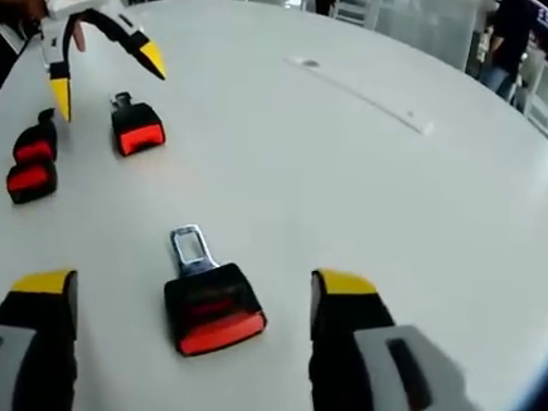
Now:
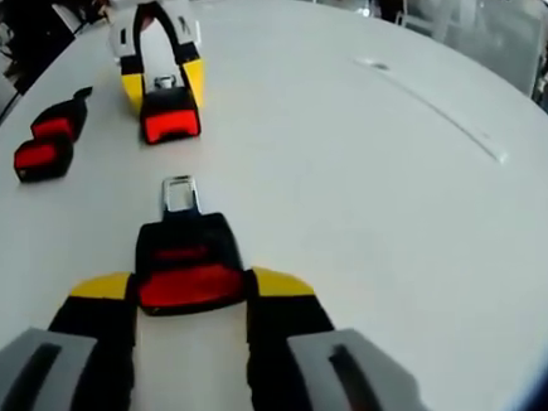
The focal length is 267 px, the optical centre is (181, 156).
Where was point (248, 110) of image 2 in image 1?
[201, 117]
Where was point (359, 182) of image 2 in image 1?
[300, 166]
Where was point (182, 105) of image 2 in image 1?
[147, 120]
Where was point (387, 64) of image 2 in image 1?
[317, 61]
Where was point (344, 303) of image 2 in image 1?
[304, 254]
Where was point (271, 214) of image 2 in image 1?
[236, 200]
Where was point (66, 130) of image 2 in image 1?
[47, 152]
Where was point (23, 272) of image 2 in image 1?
hidden
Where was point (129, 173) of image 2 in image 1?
[113, 183]
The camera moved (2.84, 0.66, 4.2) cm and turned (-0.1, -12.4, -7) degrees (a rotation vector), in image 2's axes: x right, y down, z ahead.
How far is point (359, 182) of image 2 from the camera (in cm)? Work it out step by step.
In image 1: (300, 166)
Lens distortion: too large to triangulate
Depth ≈ 16.0 cm
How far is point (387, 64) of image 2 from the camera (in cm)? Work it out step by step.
In image 1: (317, 61)
Lens distortion: too large to triangulate
Depth ≈ 33.6 cm
